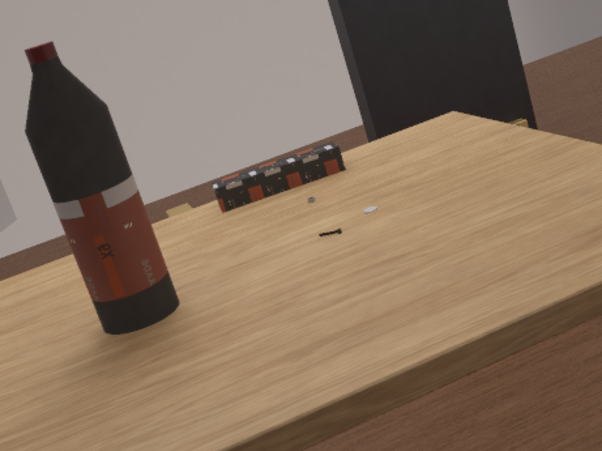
The bottle at (x=95, y=198) is at a depth of 100 cm.
From the lens, point (x=182, y=222) is about 140 cm away.
Relative to the camera, point (x=320, y=177) sits at a depth of 140 cm.
Of point (x=46, y=150) and the box at (x=278, y=177), the one sitting further away is the box at (x=278, y=177).
The camera is separated from point (x=418, y=331) by 83 cm.
